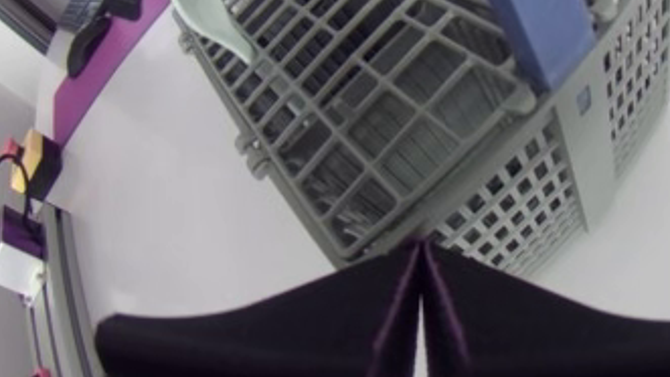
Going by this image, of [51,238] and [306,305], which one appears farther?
[51,238]

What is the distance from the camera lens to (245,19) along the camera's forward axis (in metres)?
0.181

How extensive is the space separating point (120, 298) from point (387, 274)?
1.215 ft

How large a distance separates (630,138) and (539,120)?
92 mm

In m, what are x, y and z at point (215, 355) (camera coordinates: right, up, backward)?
(-0.012, -0.016, -0.042)

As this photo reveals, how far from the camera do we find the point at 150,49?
554 millimetres

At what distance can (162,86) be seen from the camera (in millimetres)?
481

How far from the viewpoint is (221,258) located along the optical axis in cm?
31.7

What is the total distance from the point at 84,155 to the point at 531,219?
1.895 ft

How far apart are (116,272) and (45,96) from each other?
64.9cm

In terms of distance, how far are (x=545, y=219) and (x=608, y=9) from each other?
0.074 meters

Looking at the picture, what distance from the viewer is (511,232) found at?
0.130 metres

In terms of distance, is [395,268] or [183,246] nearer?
[395,268]

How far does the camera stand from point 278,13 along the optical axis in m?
0.164

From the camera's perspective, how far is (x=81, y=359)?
13.71 inches

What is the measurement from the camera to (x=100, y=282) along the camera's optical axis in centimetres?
40.8

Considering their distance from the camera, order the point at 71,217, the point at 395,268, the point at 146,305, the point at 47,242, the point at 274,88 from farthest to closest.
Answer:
1. the point at 71,217
2. the point at 47,242
3. the point at 146,305
4. the point at 274,88
5. the point at 395,268

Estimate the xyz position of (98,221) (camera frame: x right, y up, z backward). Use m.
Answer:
(-0.258, -0.042, -0.453)

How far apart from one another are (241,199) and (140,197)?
149mm

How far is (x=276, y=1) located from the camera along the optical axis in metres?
0.173

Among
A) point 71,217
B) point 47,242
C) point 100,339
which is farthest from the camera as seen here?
point 71,217

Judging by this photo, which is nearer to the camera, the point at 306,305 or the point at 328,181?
the point at 306,305

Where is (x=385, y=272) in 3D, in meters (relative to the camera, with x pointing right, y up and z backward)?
(0.009, -0.015, -0.080)
